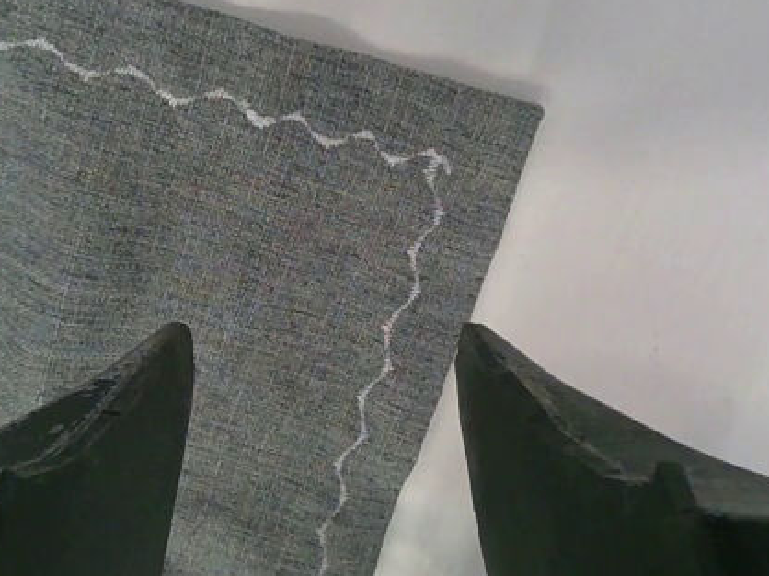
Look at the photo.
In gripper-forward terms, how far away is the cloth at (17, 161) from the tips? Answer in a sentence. Depth-wise, along the approach, the cloth at (17, 161) lies in front of the fingers by 1.9 in.
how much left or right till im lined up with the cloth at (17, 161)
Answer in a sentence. In the left-right direction, the cloth at (17, 161) is displaced from the claw by 3.0 in to the left.
